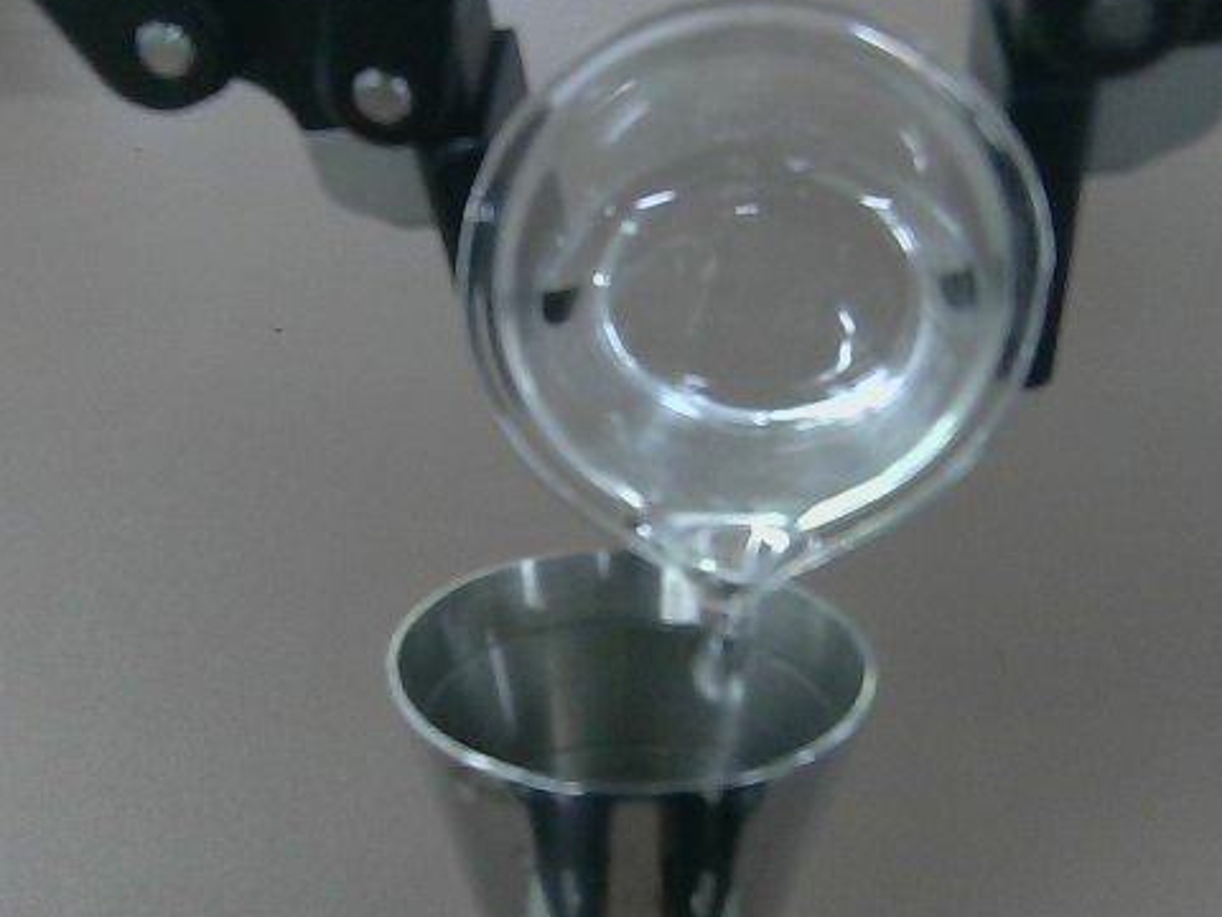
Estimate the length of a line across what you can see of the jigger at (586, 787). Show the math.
Physical span: about 5.3 cm
Edges: (436, 787), (826, 787)
Span in pixels = 826 - 436 = 390 px
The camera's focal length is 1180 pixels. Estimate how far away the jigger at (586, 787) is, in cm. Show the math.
Depth = focal length * physical span / span in pixels = 1180 * 5.3 / 390 = 16.0 cm
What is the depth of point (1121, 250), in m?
0.454
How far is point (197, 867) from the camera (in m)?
0.307
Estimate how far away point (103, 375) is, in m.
0.455
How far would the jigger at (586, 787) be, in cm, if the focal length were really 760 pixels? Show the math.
Depth = focal length * physical span / span in pixels = 760 * 5.3 / 390 = 10.3 cm
